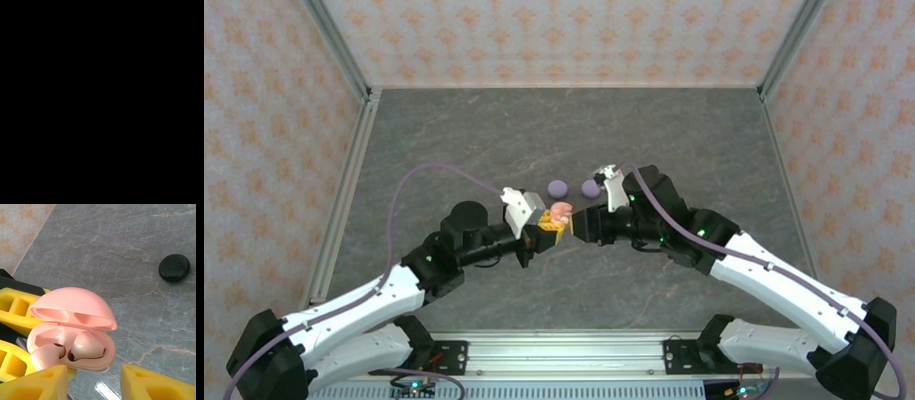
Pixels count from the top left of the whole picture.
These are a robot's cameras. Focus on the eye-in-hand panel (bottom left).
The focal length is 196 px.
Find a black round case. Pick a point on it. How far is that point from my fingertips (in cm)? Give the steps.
Where the fingertips would meet: at (94, 372), depth ≈ 9.3 cm
Black round case: at (174, 267), depth ≈ 31.4 cm
Ahead = object depth − fingertip depth = 31.4 − 9.3 = 22.1 cm
Right of the fingertips ≈ 13.0 cm
Down from the fingertips ≈ -8.7 cm
Straight-line distance = √(ahead² + right² + down²) = √(22.1² + 13.0² + (-8.7)²) = 27.1 cm
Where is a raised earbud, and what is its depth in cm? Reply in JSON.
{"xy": [44, 355], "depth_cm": 9.6}
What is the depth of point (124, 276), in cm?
38.5
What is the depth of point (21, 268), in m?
0.607
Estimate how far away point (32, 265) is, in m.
0.581
